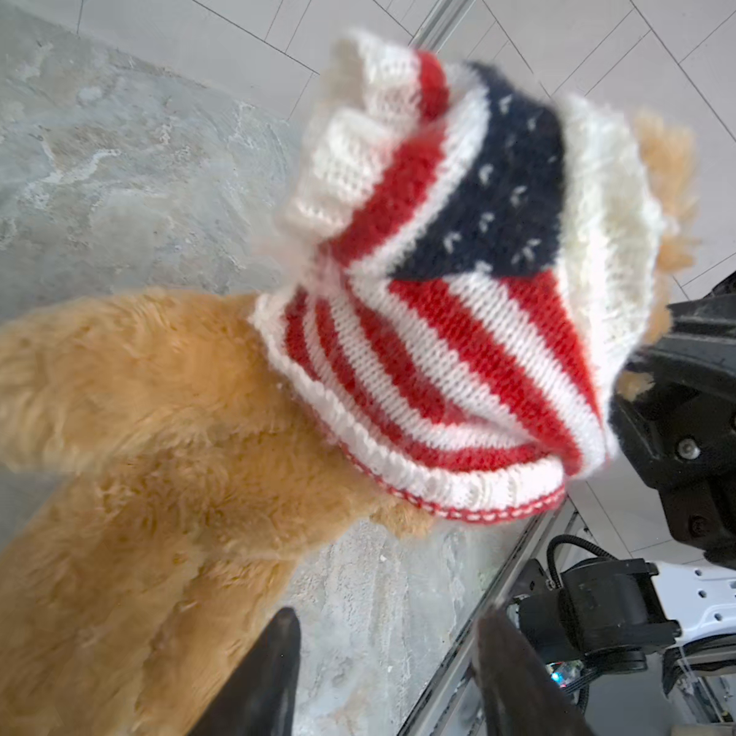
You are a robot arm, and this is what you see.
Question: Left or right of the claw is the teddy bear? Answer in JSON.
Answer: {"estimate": "left"}

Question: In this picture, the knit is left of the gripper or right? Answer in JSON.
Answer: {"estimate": "right"}

